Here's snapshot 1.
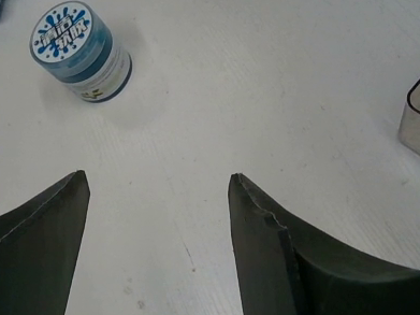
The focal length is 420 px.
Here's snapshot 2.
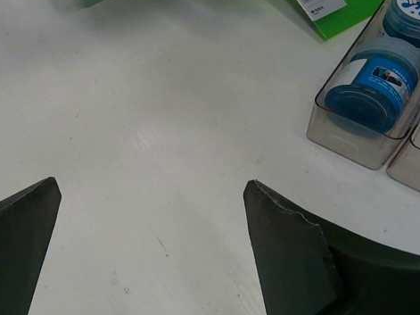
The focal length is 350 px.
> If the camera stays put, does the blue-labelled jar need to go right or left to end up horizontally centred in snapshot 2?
left
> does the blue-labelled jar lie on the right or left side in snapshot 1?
left
